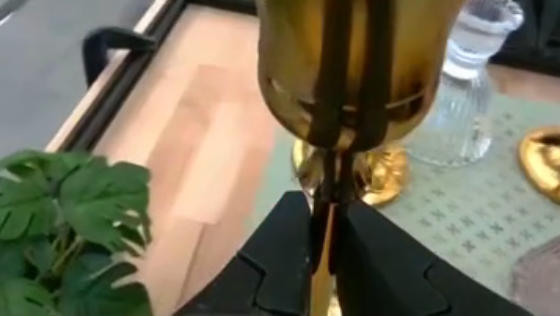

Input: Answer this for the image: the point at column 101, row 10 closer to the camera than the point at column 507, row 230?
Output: No
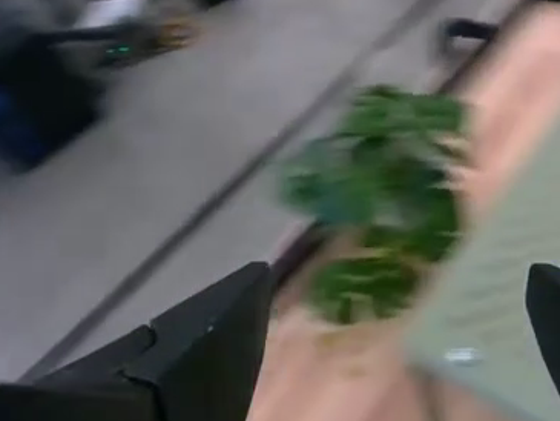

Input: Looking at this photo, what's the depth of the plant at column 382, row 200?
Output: Looks like 362 millimetres.
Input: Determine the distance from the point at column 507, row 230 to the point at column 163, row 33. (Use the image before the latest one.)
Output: 437 millimetres
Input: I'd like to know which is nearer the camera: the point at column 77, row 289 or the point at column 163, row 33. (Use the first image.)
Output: The point at column 77, row 289 is nearer.
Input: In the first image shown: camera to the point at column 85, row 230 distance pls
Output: Maybe 286 millimetres.
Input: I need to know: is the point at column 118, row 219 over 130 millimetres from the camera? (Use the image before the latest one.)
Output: Yes
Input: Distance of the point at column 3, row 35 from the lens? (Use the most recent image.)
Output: The camera is 2058 millimetres from the point at column 3, row 35.
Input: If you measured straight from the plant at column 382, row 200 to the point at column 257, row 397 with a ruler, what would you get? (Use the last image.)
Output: Approximately 169 millimetres.
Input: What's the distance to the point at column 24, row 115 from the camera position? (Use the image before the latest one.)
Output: Around 1559 millimetres.
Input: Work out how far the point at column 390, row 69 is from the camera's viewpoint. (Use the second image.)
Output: Roughly 2101 millimetres.
